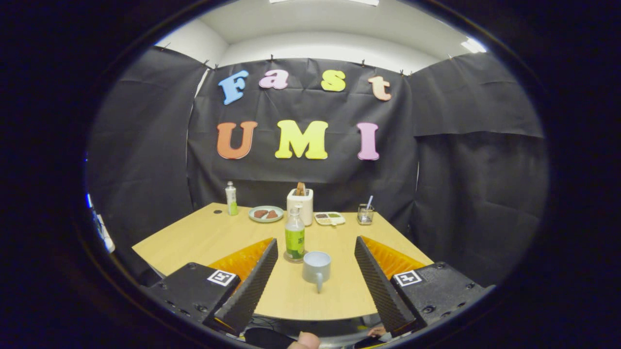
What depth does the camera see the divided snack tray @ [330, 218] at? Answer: 31.6 in
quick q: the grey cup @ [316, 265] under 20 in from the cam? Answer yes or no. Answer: Yes
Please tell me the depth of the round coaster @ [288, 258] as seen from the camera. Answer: 17.4 in
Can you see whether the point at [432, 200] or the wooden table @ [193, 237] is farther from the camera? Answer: The point at [432, 200]
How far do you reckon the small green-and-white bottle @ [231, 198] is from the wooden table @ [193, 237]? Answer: 14.0 in
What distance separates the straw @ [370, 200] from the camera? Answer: 32.4 in
